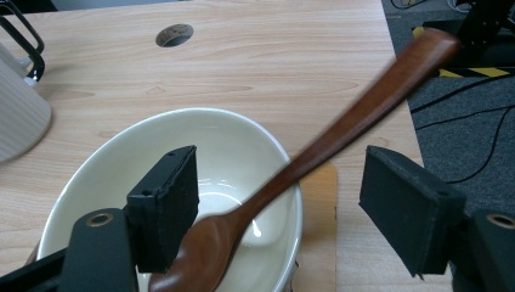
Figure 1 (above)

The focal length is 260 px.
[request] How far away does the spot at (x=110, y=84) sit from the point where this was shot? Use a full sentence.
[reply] The distance from the camera to the spot at (x=110, y=84) is 29.2 centimetres.
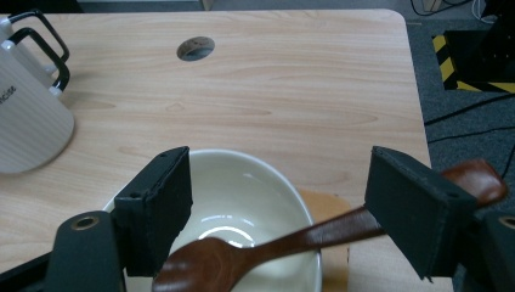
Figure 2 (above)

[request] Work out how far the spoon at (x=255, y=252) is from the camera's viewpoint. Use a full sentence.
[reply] The scene depth at the spoon at (x=255, y=252) is 14.1 centimetres.
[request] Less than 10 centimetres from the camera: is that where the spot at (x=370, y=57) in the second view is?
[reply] no
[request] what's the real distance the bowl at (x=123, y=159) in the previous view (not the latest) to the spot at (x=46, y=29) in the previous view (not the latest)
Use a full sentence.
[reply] The distance from the bowl at (x=123, y=159) in the previous view (not the latest) to the spot at (x=46, y=29) in the previous view (not the latest) is 37.9 centimetres.
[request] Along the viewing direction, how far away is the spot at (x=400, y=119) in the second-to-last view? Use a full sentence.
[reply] The spot at (x=400, y=119) in the second-to-last view has a depth from the camera of 21.1 centimetres.
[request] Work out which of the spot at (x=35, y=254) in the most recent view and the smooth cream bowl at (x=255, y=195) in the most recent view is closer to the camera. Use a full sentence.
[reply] Of the spot at (x=35, y=254) in the most recent view and the smooth cream bowl at (x=255, y=195) in the most recent view, the one in front from the camera's view is the smooth cream bowl at (x=255, y=195) in the most recent view.
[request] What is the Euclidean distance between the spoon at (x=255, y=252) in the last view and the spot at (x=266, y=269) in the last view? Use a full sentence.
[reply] The distance of the spoon at (x=255, y=252) in the last view from the spot at (x=266, y=269) in the last view is about 3.8 centimetres.
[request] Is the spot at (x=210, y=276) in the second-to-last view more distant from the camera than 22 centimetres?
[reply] no
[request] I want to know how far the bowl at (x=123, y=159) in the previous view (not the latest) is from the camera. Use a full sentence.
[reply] The scene depth at the bowl at (x=123, y=159) in the previous view (not the latest) is 15.3 centimetres.
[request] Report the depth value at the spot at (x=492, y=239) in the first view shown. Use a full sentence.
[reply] Seen from the camera, the spot at (x=492, y=239) in the first view shown lies at a depth of 5.5 centimetres.
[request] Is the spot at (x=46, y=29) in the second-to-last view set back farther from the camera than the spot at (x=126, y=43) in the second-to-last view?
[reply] yes
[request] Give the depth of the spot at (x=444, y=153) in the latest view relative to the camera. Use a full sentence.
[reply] The camera is separated from the spot at (x=444, y=153) in the latest view by 85.5 centimetres.
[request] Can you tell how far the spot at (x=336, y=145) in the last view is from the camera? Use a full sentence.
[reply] The distance from the camera to the spot at (x=336, y=145) in the last view is 22.8 centimetres.
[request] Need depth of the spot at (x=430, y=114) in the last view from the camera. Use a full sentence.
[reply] The spot at (x=430, y=114) in the last view appears at a camera distance of 94.0 centimetres.
